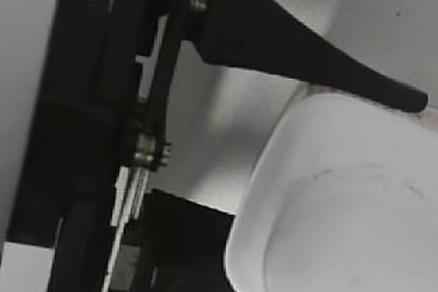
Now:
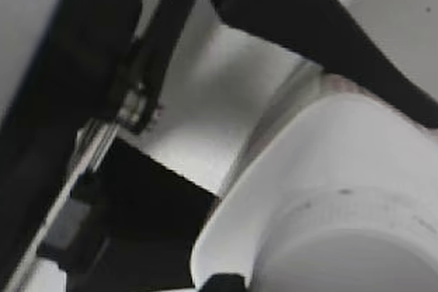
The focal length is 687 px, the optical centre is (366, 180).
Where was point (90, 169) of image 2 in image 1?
[132, 217]
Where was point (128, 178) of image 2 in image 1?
[167, 218]
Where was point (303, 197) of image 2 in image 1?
[298, 188]
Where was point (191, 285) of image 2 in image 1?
out of view
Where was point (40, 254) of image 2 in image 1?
out of view
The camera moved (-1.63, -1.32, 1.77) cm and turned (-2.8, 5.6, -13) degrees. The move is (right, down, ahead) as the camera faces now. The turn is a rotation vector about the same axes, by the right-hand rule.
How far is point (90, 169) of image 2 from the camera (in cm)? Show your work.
In image 1: (132, 217)
Lens distortion: small
Without the rotation = (132, 217) rotated by (2.8, -5.6, 13) degrees = (56, 121)
Parallax in y = 121 - 169 = -48 px
Pixels from centre = 121 - 180 = -59 px
Depth = (focal length * move down - pixels from centre * move ahead) / parallax = (687 * (-1.32) - (-59) * 1.77) / (-48) = (-906.84 - (-104.43)) / (-48) = -802.41 / (-48) = 16.7 cm
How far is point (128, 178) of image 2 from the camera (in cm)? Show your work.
In image 1: (167, 218)
Lens distortion: small
Without the rotation = (167, 218) rotated by (2.8, -5.6, 13) degrees = (93, 130)
Parallax in y = 130 - 178 = -48 px
Pixels from centre = 130 - 180 = -50 px
Depth = (focal length * move down - pixels from centre * move ahead) / parallax = (687 * (-1.32) - (-50) * 1.77) / (-48) = (-906.84 - (-88.5)) / (-48) = -818.34 / (-48) = 17.0 cm
